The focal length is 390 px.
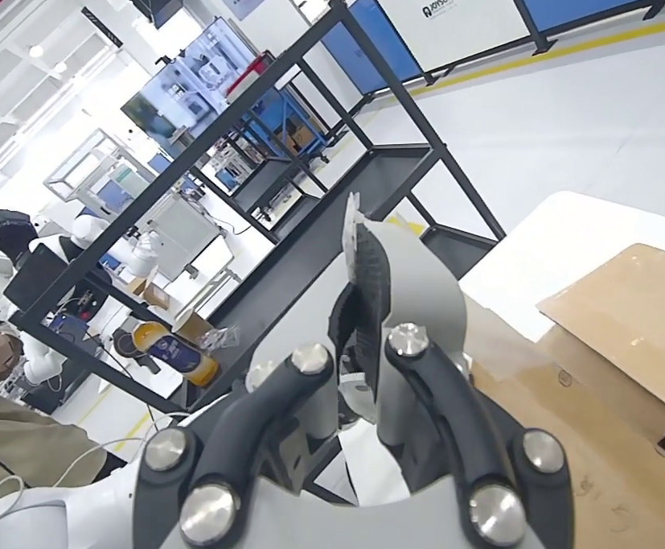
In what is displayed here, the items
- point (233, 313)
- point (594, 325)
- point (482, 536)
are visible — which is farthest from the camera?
point (233, 313)

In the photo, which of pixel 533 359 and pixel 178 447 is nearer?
pixel 178 447

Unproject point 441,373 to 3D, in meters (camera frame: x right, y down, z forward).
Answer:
(0.022, 0.021, 0.080)

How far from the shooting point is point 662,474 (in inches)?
8.84

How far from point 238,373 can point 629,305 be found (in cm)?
63.2

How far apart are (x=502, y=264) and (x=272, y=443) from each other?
66.3cm

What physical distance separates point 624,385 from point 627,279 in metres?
0.096

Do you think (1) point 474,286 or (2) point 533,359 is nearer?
(2) point 533,359

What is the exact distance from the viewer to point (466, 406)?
74 millimetres

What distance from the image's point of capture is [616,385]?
0.899 feet

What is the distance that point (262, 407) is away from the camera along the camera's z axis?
79 millimetres

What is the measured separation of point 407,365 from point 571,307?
30.6 centimetres

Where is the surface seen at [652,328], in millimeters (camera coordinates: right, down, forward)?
(237, 43, 269)

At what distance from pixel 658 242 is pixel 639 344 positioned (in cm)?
31.3

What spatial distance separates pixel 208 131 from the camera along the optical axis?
658 millimetres

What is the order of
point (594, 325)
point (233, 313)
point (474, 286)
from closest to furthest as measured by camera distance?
point (594, 325) → point (474, 286) → point (233, 313)

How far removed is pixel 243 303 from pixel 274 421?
3.082ft

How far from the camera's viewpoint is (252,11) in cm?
344.6

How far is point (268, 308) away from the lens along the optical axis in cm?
86.3

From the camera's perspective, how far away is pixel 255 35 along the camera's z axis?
3512 mm

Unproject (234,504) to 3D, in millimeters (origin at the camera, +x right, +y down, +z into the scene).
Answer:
(-15, 36, 67)

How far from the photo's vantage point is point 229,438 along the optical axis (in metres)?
0.075

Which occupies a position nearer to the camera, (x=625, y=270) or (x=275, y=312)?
(x=625, y=270)
